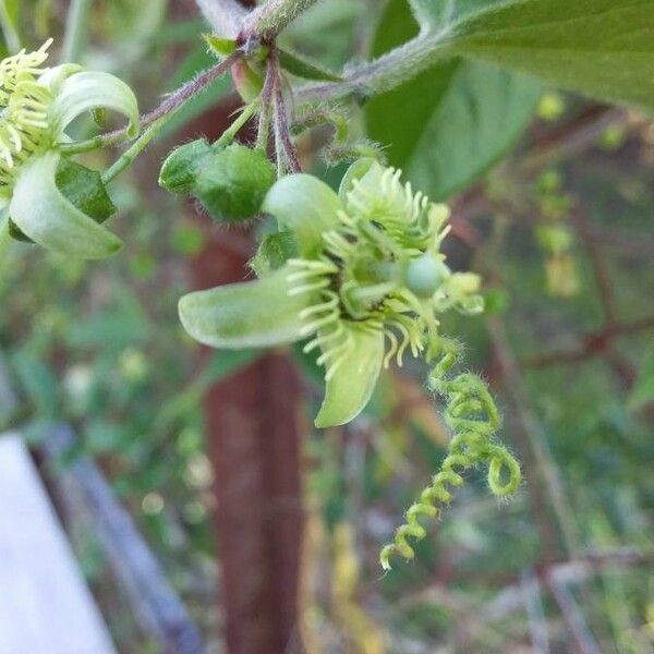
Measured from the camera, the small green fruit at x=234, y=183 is 12 cm away.
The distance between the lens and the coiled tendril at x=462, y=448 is 13 cm.
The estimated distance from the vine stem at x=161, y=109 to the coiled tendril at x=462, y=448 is 4 cm.
